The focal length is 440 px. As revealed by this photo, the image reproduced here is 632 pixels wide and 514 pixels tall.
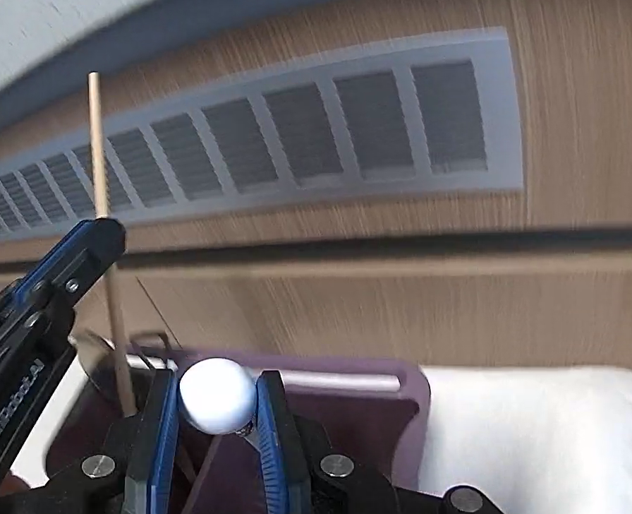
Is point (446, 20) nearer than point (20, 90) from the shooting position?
Yes

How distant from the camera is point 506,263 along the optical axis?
0.788 feet

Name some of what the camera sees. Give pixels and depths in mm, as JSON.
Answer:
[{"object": "spoon bowl", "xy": [99, 356], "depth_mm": 212}, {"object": "white cloth", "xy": [537, 440], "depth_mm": 230}]

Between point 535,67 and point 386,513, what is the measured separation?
18.2 centimetres

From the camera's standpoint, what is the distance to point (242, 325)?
33.5 centimetres

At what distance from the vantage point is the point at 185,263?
31.6 centimetres

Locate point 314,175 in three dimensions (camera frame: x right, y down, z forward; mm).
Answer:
(0, -44, 234)

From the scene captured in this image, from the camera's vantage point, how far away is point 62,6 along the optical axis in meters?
0.16

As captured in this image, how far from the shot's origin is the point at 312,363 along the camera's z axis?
7.82 inches

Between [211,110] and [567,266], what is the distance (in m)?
0.22

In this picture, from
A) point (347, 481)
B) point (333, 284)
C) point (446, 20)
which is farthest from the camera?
point (333, 284)

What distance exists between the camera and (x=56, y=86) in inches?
8.96

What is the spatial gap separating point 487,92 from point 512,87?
1.3 cm

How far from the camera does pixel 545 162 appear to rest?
19.1 centimetres

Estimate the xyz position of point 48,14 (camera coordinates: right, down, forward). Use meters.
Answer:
(-0.130, -0.130, 0.168)

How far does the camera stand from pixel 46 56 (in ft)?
0.61

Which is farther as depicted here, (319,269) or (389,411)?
(319,269)

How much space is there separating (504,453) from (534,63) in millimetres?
213
